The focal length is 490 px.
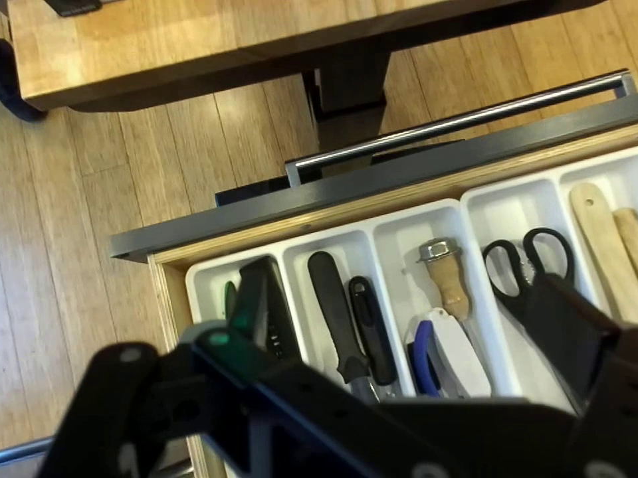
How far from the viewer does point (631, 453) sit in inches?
2.93

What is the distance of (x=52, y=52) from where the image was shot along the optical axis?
16.54 inches

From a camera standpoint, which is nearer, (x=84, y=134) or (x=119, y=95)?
(x=119, y=95)

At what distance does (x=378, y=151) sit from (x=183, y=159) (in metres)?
1.011

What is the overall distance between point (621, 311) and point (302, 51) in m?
0.390

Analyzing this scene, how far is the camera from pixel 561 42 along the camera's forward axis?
130.7 centimetres

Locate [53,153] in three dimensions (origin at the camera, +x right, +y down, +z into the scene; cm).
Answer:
(-77.0, -24.8, 139.1)

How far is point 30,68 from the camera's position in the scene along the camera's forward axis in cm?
42.0

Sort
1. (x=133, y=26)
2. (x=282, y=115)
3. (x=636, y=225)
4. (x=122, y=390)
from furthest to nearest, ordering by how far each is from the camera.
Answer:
(x=282, y=115), (x=636, y=225), (x=133, y=26), (x=122, y=390)

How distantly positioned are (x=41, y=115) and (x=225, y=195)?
2.180ft

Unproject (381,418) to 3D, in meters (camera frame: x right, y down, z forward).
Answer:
(0.010, 0.030, 0.082)

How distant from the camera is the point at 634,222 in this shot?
1.631 feet

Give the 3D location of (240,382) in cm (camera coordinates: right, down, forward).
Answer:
(-1.6, 2.9, 9.7)

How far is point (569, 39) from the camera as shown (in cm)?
130.7

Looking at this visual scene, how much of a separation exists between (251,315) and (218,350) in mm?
19

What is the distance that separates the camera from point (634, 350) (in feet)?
0.373

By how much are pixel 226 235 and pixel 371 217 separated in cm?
14.7

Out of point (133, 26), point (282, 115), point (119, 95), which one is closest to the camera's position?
point (133, 26)

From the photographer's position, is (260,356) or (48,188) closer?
(260,356)

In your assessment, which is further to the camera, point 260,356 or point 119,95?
point 119,95

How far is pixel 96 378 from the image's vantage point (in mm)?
99

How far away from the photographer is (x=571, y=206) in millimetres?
512

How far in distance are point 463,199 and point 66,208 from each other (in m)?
1.240
